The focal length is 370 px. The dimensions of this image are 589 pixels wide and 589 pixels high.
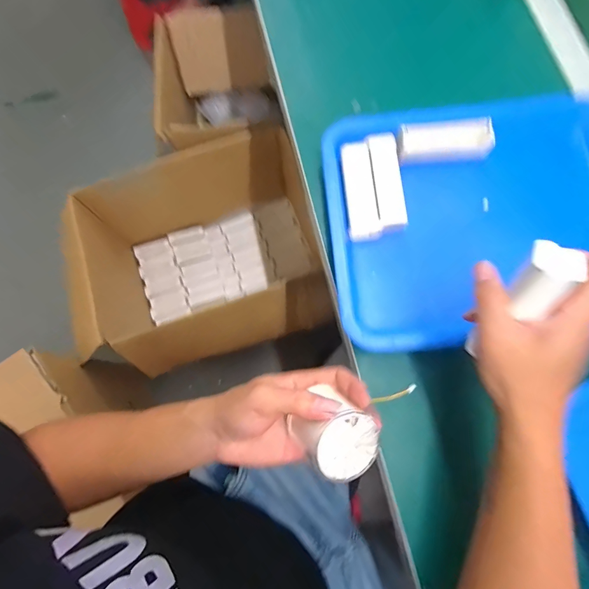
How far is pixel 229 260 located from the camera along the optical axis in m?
1.068

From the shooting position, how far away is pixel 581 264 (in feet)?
0.770

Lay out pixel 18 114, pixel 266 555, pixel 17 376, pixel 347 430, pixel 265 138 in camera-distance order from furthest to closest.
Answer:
pixel 18 114 > pixel 265 138 > pixel 17 376 > pixel 266 555 > pixel 347 430

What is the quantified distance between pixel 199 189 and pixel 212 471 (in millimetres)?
664

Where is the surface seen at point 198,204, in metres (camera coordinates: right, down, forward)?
(-0.255, -0.238, 0.976)

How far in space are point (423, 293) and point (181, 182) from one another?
64.4cm

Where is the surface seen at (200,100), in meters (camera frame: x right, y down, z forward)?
(-0.276, -0.566, 1.076)

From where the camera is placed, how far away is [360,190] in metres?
0.416

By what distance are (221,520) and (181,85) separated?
1.004 meters

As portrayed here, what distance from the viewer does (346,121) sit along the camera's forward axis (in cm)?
42.5

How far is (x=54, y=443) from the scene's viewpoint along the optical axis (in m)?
0.350

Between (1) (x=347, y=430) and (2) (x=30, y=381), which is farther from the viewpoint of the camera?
(2) (x=30, y=381)

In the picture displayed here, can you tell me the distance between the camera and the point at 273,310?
0.740 meters

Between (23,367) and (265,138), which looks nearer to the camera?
(23,367)

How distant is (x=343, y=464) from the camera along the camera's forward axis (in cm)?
27.9

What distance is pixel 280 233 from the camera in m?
1.083

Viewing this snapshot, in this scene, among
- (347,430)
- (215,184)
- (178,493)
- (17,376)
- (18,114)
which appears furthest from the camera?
(18,114)

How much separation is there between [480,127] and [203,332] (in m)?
0.568

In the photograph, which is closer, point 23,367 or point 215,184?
point 23,367

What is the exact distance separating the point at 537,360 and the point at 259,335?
0.568 metres

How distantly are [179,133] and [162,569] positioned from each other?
31.55 inches

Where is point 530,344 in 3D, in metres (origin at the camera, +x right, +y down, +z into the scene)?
(0.159, 0.034, 0.249)

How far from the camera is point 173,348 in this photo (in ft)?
2.397
